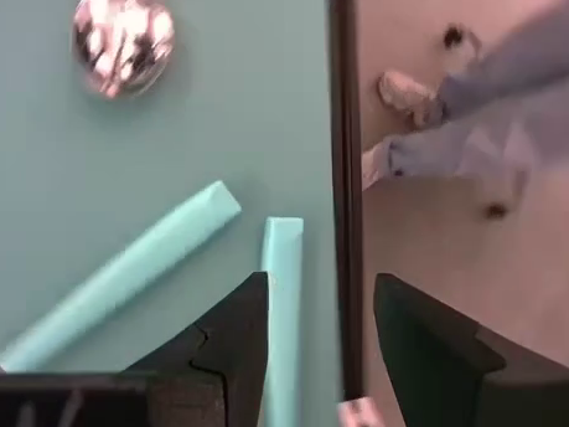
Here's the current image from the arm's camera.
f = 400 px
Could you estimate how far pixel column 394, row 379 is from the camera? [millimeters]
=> The depth is 90 mm.
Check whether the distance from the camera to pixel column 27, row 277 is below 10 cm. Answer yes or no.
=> No
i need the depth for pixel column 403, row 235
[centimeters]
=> I'd say 103.1 cm.
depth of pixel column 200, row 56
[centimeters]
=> Looks like 19.1 cm.
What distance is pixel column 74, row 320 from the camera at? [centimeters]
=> 16.8 cm.
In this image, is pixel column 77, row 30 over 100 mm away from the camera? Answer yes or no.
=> Yes
